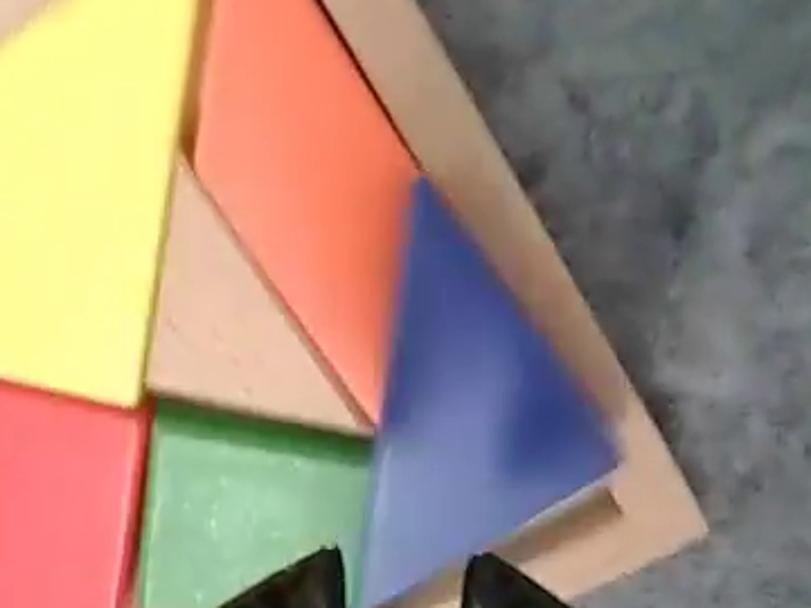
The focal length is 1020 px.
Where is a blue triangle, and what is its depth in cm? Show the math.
Location: (476, 404)
Edges: (383, 394), (608, 425)
Span in pixels = √((608 - 383)² + (425 - 394)²) = 227 px
True span ≈ 3.4 cm
Depth = focal length · true span / span in pixels = 1020 · 3.4 / 227 = 15.3 cm
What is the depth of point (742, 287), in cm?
14.7
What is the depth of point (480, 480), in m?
0.156
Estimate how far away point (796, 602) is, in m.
0.167
